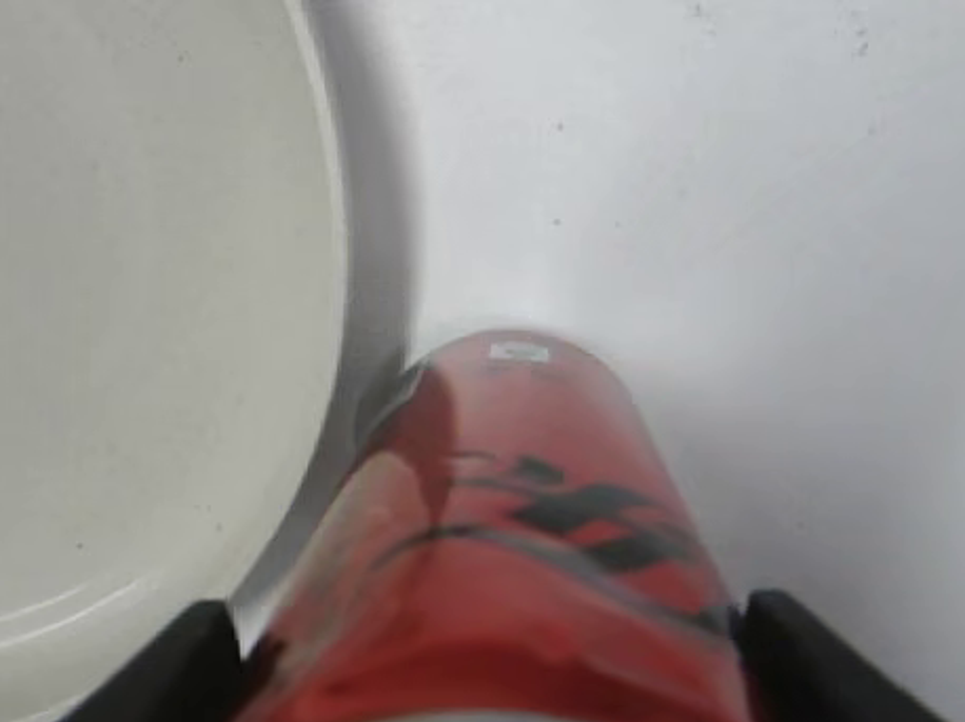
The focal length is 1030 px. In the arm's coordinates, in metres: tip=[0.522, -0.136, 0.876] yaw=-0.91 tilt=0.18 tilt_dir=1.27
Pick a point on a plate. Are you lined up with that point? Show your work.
Plate: at (55, 318)
Where the gripper would land: (491, 683)
Error right in the picture ≈ -0.093 m
Error up in the picture ≈ 0.029 m
Picture right, in the arm's axes = (cos(yaw), sin(yaw)) = (cos(-0.91), sin(-0.91)) = (0.614, -0.790)
Picture up, in the arm's axes = (-sin(yaw), cos(yaw)) = (0.790, 0.614)
Move = error right × picture right + error up × picture up = -0.093 × (0.614, -0.790) + 0.029 × (0.790, 0.614) = (-0.034, 0.091) m
New position = tip + move = (0.522, -0.136) + (-0.034, 0.091) = (0.488, -0.045) m
Distance to move = √((-0.034)² + 0.091²) = 0.097 m
Lined up (within 0.02 m)? 0.097 ≥ 0.02, so no
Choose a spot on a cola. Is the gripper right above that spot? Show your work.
Cola: at (519, 577)
Where the gripper would land: (491, 683)
Error right in the picture ≈ 0.004 m
Error up in the picture ≈ 0.023 m
Picture right, in the arm's axes = (cos(yaw), sin(yaw)) = (cos(-0.91), sin(-0.91)) = (0.614, -0.790)
Picture up, in the arm's axes = (-sin(yaw), cos(yaw)) = (0.790, 0.614)
Move = error right × picture right + error up × picture up = 0.004 × (0.614, -0.790) + 0.023 × (0.790, 0.614) = (0.021, 0.011) m
New position = tip + move = (0.522, -0.136) + (0.021, 0.011) = (0.543, -0.125) m
Distance to move = √(0.021² + 0.011²) = 0.024 m
Lined up (within 0.02 m)? 0.024 ≥ 0.02, so no
